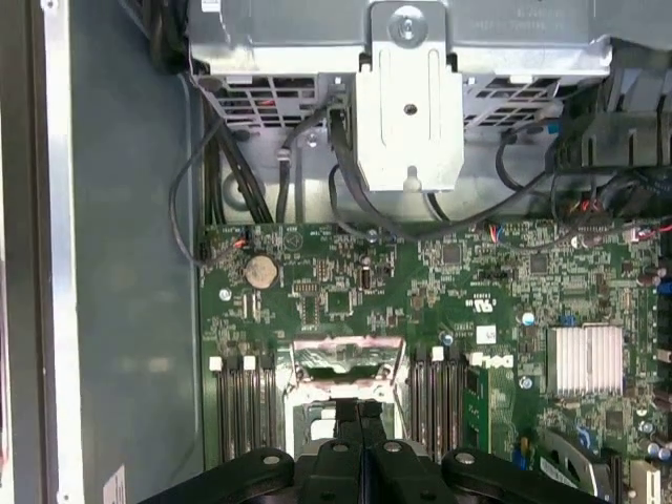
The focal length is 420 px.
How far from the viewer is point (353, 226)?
266 millimetres

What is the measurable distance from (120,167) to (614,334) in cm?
29.7

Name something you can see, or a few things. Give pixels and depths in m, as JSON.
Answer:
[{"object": "cpu cover", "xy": [345, 359], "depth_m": 0.260}]

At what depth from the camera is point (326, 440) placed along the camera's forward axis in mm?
117

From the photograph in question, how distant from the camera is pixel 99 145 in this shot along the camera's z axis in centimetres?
14.7

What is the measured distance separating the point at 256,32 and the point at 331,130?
2.11 inches

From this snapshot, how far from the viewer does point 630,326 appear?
274 mm

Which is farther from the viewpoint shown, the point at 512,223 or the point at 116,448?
the point at 512,223

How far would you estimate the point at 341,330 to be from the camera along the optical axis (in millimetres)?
267

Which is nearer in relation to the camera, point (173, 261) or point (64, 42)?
point (64, 42)

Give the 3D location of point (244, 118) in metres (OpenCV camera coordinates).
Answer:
(-0.053, -0.083, 0.248)

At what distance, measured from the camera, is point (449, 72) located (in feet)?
0.613

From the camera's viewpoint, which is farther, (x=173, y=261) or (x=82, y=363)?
(x=173, y=261)

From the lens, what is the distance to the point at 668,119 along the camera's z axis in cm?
19.7

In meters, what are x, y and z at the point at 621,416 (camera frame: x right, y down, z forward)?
(0.192, 0.106, 0.275)

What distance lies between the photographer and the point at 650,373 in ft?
0.905

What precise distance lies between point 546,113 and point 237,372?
24.3 cm

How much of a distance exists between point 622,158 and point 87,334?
23.8 centimetres
